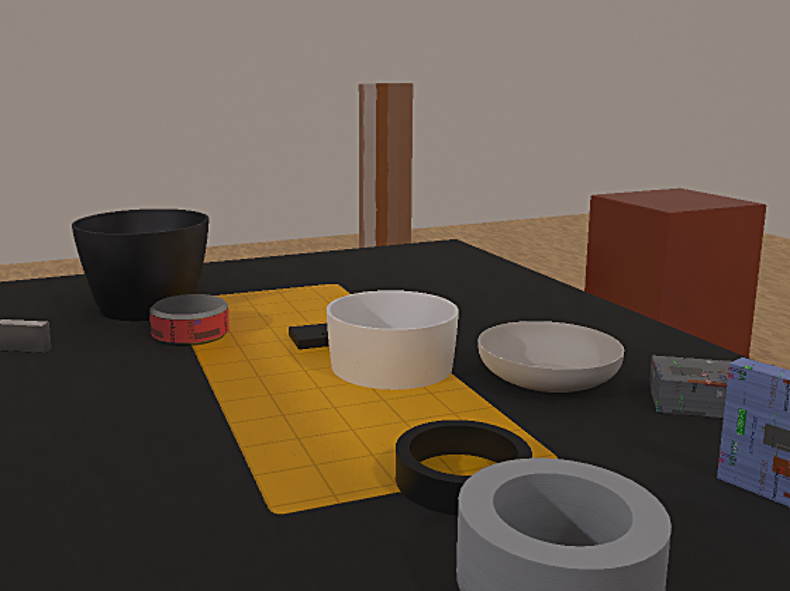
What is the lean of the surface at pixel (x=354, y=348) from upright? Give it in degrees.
4 degrees

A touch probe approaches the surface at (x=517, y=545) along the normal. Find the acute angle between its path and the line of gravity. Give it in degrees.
0 degrees

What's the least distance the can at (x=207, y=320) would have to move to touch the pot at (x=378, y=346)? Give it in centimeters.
13.3 cm

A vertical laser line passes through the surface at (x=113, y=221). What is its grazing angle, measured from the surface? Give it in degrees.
7 degrees

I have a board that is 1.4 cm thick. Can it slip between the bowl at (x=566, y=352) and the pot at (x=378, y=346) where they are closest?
Yes

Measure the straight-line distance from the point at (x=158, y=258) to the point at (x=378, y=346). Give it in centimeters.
31.2 cm

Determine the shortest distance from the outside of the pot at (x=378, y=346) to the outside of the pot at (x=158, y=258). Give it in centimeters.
21.4 cm

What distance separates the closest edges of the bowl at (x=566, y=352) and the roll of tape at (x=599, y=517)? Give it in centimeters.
18.5 cm

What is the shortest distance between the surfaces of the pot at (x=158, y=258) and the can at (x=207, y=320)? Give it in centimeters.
1.8 cm

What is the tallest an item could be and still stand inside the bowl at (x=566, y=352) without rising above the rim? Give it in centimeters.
3.3 cm

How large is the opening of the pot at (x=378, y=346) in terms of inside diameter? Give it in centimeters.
12.1 cm

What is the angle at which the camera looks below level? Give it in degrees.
16 degrees

